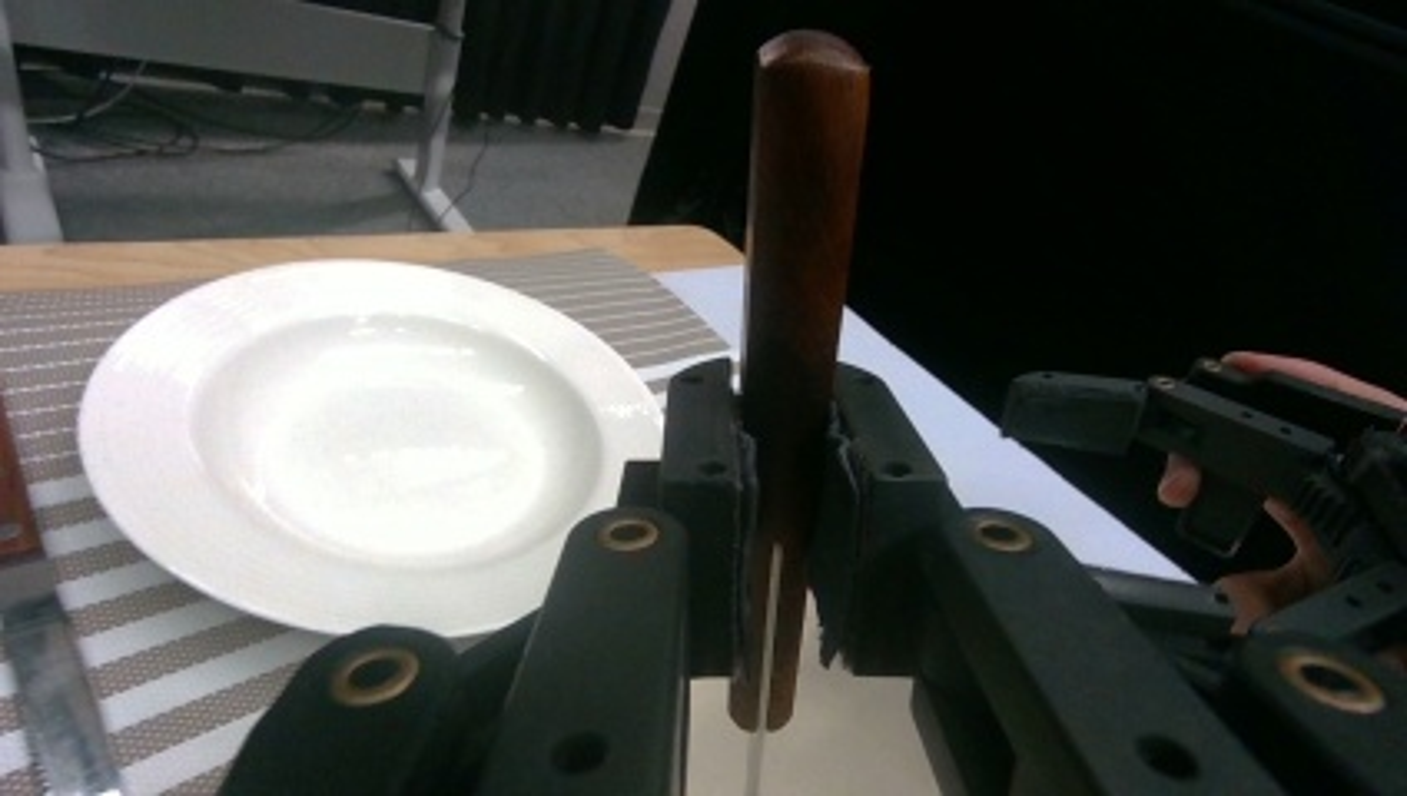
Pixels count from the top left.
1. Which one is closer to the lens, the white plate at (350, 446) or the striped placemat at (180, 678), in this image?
the striped placemat
